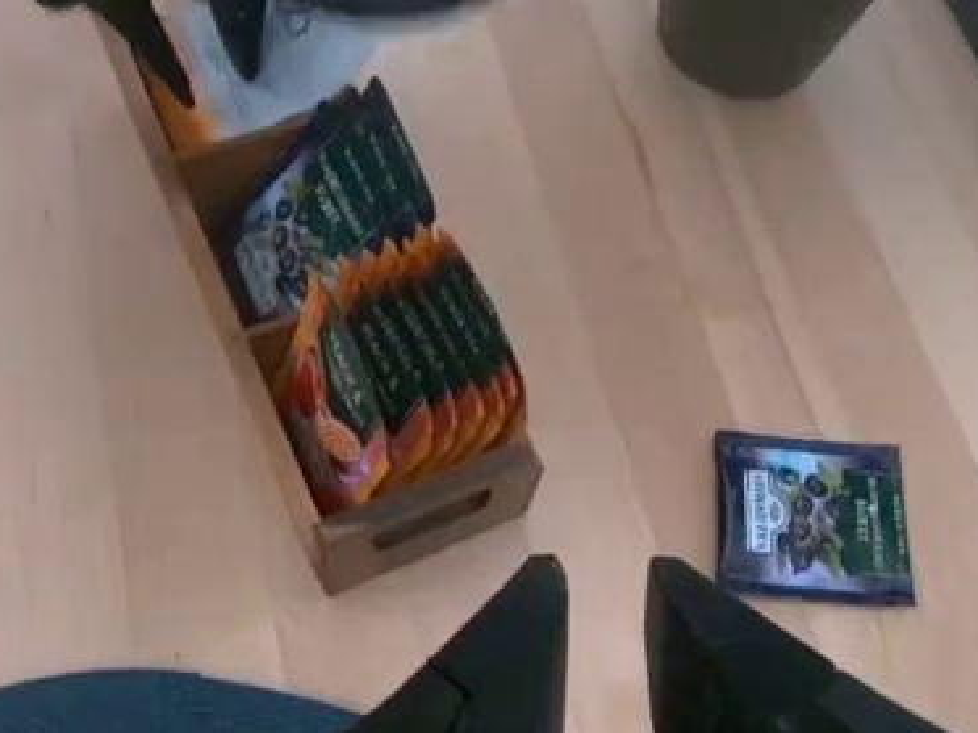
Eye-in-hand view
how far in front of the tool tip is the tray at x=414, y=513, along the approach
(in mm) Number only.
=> 146
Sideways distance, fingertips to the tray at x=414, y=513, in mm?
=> 46 to the left
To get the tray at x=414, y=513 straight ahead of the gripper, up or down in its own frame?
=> down
